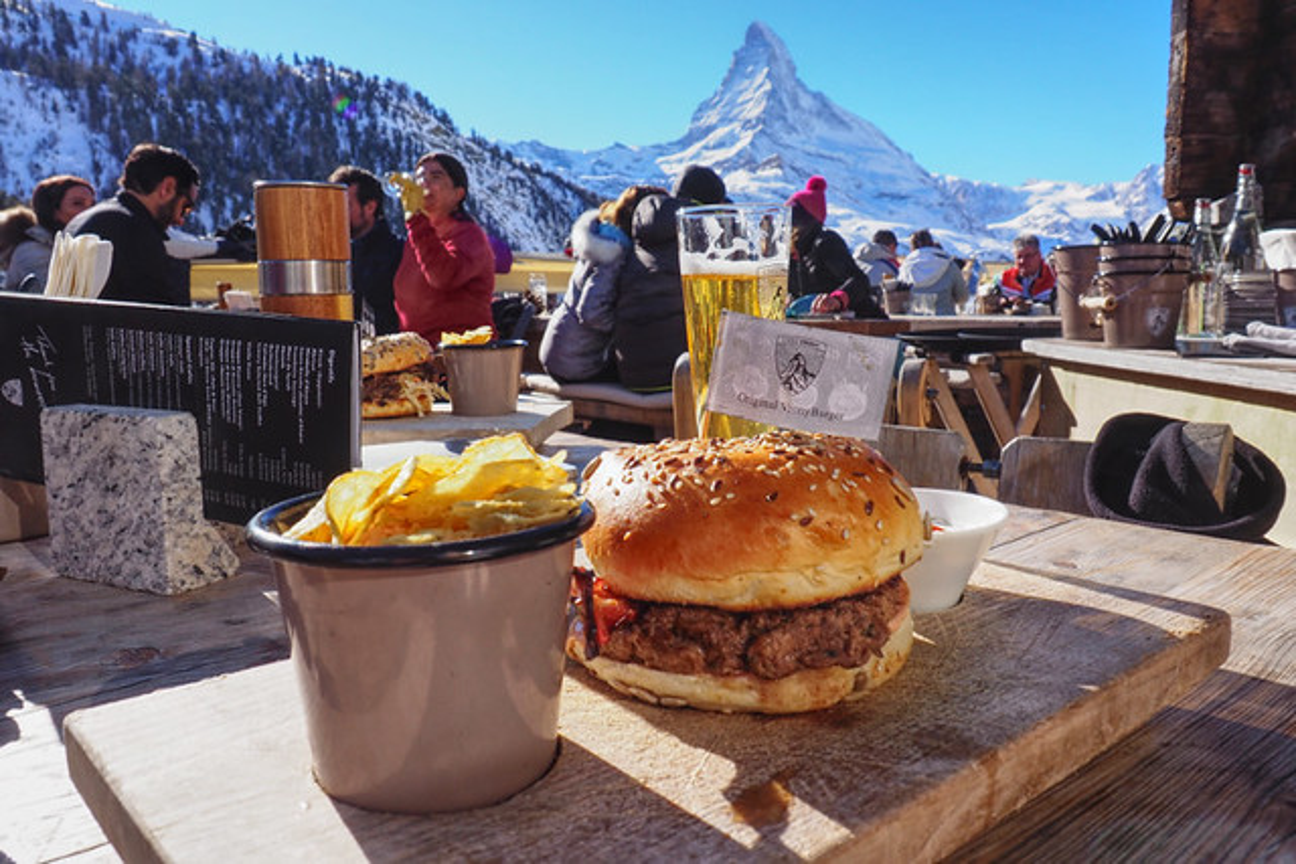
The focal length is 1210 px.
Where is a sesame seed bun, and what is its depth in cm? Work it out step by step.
Location: (750, 521)
Edge pixels: (596, 521), (920, 521)
Span in pixels = 920 − 596 = 324 px
Actual span ≈ 11.6 cm
Depth = focal length × actual span ÷ span in pixels = 1210 × 11.6 ÷ 324 = 43.3 cm
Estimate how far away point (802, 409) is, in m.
0.50
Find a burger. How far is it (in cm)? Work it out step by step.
Location: (746, 571)
Edge pixels: (572, 591), (920, 555)
Span in pixels = √((920 − 572)² + (591 − 555)²) = 350 px
Actual span ≈ 12.4 cm
Depth = focal length × actual span ÷ span in pixels = 1210 × 12.4 ÷ 350 = 42.9 cm
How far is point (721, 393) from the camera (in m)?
0.51
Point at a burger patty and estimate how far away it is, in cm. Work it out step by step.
Location: (756, 634)
Edge pixels: (598, 650), (889, 626)
Span in pixels = √((889 − 598)² + (650 − 626)²) = 292 px
Actual span ≈ 10.1 cm
Depth = focal length × actual span ÷ span in pixels = 1210 × 10.1 ÷ 292 = 41.9 cm
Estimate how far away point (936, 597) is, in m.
0.51
